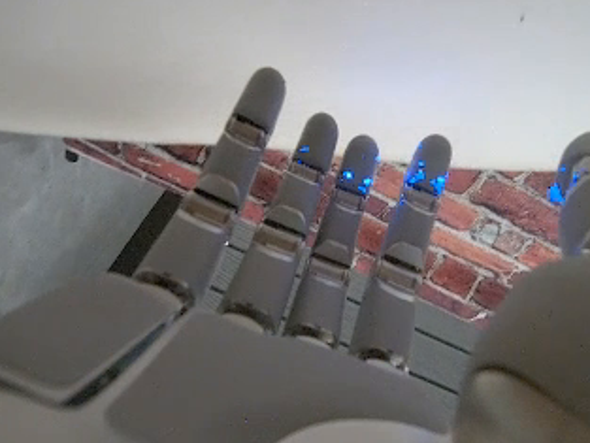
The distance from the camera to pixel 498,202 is 66.1 cm.
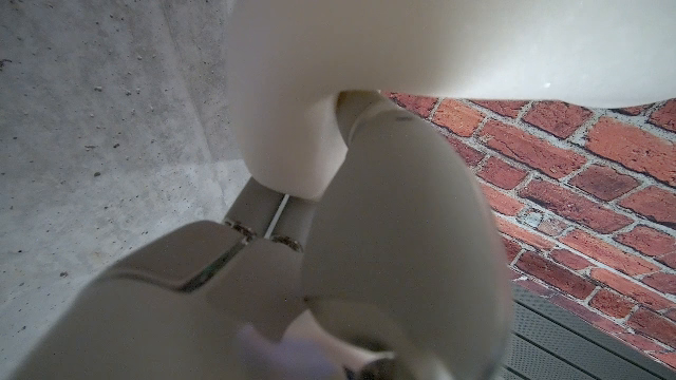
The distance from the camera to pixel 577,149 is 42.5 cm.
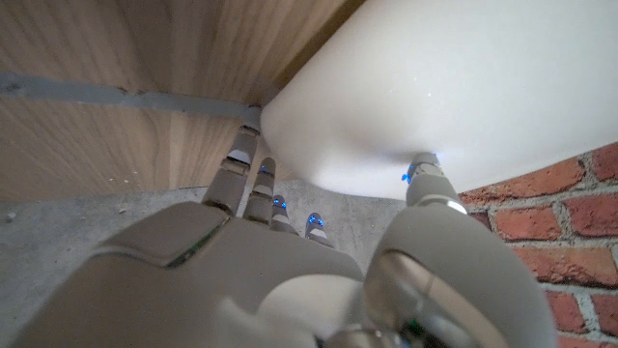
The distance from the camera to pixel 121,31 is 7.9 cm.
